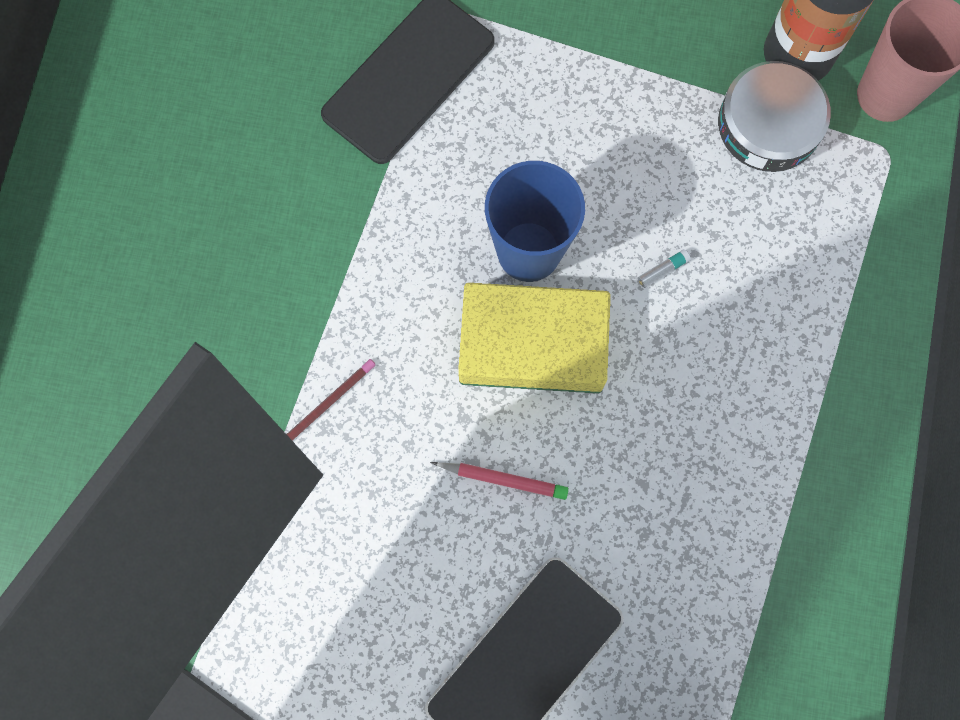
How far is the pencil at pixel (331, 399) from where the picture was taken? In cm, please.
93.2 cm
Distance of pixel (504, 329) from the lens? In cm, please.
91.2 cm
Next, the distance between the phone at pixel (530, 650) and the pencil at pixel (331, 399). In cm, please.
24.3 cm
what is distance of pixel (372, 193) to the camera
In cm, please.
97.9 cm
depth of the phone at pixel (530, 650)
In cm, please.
88.8 cm
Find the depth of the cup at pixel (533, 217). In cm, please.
95.8 cm
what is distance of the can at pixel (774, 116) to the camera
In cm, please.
95.6 cm
